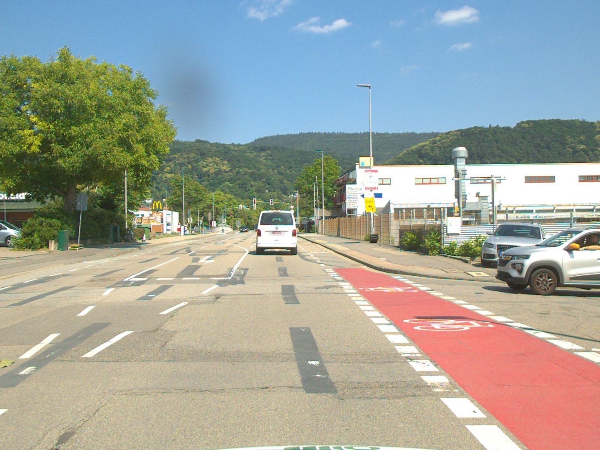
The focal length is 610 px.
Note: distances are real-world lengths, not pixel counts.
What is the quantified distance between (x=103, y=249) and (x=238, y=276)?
2088 cm

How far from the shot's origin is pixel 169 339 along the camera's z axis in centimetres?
788

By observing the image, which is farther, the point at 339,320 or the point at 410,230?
the point at 410,230

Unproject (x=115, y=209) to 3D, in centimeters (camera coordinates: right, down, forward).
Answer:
(-1601, -130, 5250)

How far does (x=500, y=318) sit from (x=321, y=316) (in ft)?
9.05

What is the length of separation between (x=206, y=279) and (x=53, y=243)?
19.0 m

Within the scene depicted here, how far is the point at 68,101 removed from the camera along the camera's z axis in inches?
1277

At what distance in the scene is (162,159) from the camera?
3974 centimetres

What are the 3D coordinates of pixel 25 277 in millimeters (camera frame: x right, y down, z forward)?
(-8994, 1639, 19864)

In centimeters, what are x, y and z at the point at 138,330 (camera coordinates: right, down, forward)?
(-229, 143, 861)

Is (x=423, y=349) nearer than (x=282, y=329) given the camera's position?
Yes

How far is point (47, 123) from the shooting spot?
110 feet

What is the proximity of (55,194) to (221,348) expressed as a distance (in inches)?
1569

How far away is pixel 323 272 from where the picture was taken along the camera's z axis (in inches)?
727

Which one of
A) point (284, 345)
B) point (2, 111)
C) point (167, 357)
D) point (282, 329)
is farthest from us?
point (2, 111)

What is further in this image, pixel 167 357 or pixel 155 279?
pixel 155 279

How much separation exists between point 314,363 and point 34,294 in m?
9.82

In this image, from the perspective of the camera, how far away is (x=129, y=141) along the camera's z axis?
34.9 meters

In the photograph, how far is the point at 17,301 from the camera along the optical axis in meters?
13.0

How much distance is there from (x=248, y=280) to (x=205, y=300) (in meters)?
4.05

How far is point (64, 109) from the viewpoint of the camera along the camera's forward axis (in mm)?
32692

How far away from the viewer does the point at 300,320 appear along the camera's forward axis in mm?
9238

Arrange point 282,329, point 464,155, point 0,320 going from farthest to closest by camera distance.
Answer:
point 464,155
point 0,320
point 282,329
